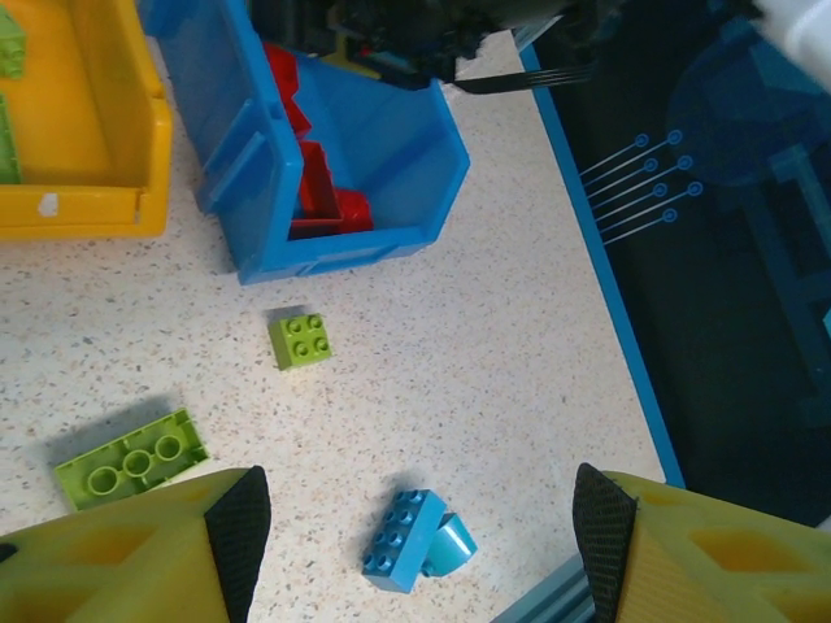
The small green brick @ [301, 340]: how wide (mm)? 37 mm
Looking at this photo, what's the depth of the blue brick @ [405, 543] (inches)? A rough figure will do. 13 in
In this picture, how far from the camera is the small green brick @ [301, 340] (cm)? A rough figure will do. 34 cm
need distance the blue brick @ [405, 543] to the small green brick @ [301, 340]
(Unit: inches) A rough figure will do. 6 in
